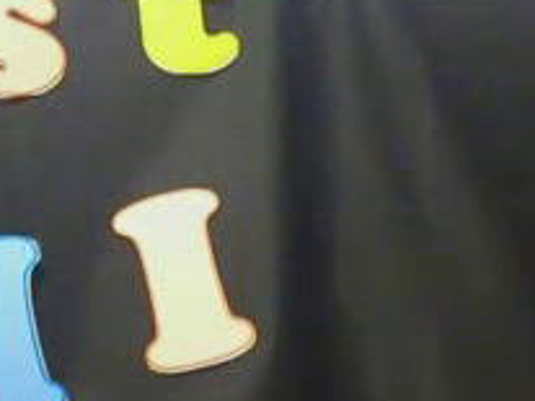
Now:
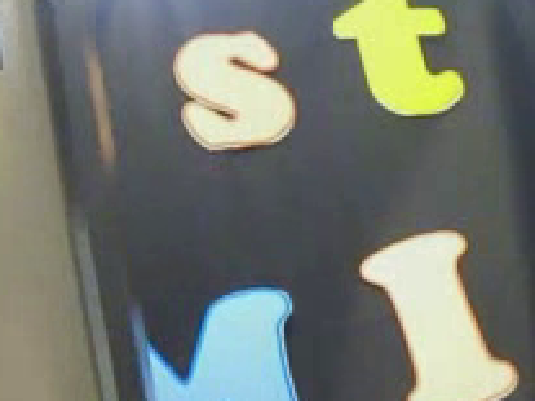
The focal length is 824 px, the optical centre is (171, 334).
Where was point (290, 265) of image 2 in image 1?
[43, 214]
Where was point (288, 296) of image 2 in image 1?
[37, 245]
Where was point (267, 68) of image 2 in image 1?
[44, 21]
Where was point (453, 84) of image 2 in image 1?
[228, 45]
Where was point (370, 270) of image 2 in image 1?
[122, 223]
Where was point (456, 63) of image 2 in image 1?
[235, 25]
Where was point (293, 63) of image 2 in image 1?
[70, 17]
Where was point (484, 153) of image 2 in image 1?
[250, 116]
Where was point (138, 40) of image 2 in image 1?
out of view
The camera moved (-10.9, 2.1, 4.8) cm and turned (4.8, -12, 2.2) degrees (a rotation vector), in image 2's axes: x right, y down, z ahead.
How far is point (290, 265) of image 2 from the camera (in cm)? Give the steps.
In image 1: (43, 214)
Lens distortion: too large to triangulate
Depth ≈ 108.1 cm
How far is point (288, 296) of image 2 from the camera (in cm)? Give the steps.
In image 1: (37, 245)
Lens distortion: too large to triangulate
Depth ≈ 106.3 cm
